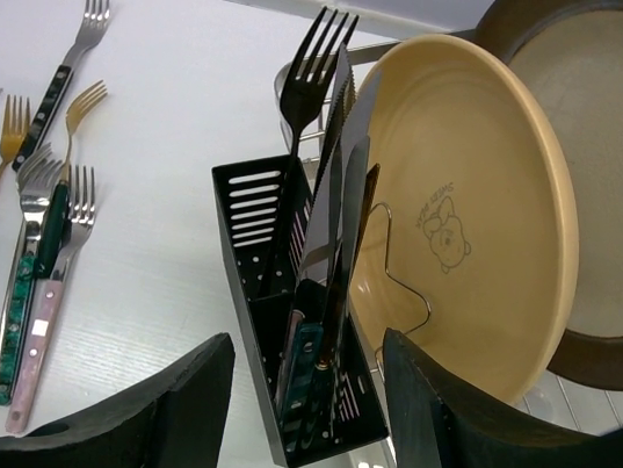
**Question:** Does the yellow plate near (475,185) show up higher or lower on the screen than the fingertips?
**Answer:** higher

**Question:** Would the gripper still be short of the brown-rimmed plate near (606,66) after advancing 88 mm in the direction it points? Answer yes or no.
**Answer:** yes

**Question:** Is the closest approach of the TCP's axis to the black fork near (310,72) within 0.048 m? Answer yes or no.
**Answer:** yes

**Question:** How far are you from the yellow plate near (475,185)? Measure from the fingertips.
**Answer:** around 13.5 cm

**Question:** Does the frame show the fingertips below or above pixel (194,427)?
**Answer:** above

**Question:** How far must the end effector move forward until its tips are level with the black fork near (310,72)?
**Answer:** around 14.2 cm

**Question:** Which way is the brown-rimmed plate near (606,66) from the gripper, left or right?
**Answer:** right

